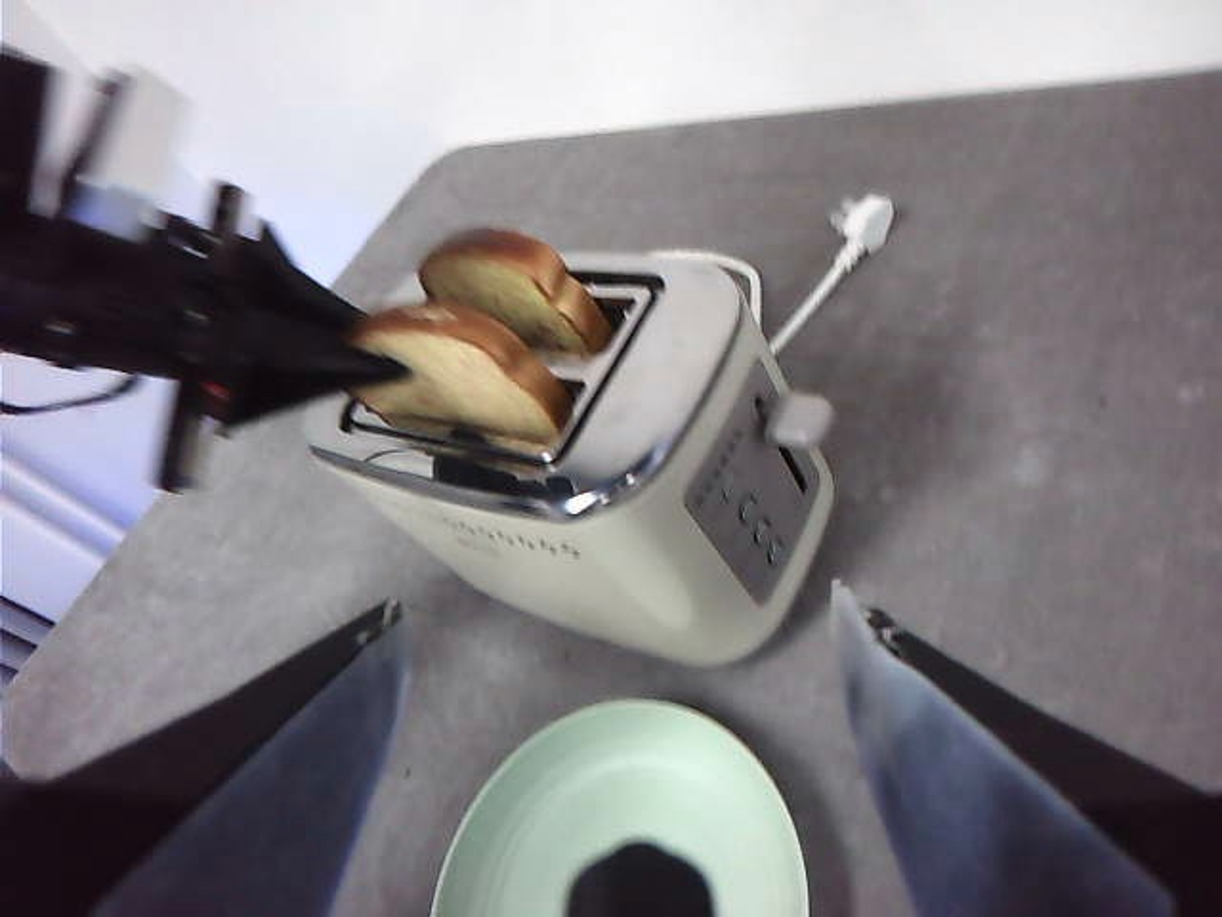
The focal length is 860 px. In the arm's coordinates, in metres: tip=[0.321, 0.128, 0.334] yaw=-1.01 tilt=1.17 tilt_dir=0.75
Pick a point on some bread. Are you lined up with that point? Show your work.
Bread: pixel (468, 373)
Spot straight below the gripper: below the picture
Error right in the picture ≈ -0.117 m
Error up in the picture ≈ 0.215 m
Picture right, in the arm's axes = (cos(yaw), sin(yaw)) = (cos(-1.01), sin(-1.01)) = (0.532, -0.847)
Picture up, in the arm's axes = (-sin(yaw), cos(yaw)) = (0.847, 0.532)
Move = error right * picture right + error up * picture up = -0.117 * (0.532, -0.847) + 0.215 * (0.847, 0.532) = (0.120, 0.213) m
Target = tip + move = (0.321, 0.128) + (0.120, 0.213) = (0.441, 0.341) m
Length of the move = sqrt(0.120^2 + 0.213^2) = 0.244 m
Lined up (within 0.02 m)? 0.244 >= 0.02, so no
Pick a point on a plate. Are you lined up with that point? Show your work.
Plate: pixel (575, 805)
Spot straight below the gripper: below the picture
Error right in the picture ≈ -0.158 m
Error up in the picture ≈ 0.108 m
Picture right, in the arm's axes = (cos(yaw), sin(yaw)) = (cos(-1.01), sin(-1.01)) = (0.532, -0.847)
Picture up, in the arm's axes = (-sin(yaw), cos(yaw)) = (0.847, 0.532)
Move = error right * picture right + error up * picture up = -0.158 * (0.532, -0.847) + 0.108 * (0.847, 0.532) = (0.007, 0.191) m
Target = tip + move = (0.321, 0.128) + (0.007, 0.191) = (0.328, 0.319) m
Length of the move = sqrt(0.007^2 + 0.191^2) = 0.191 m
Lined up (within 0.02 m)? 0.191 >= 0.02, so no
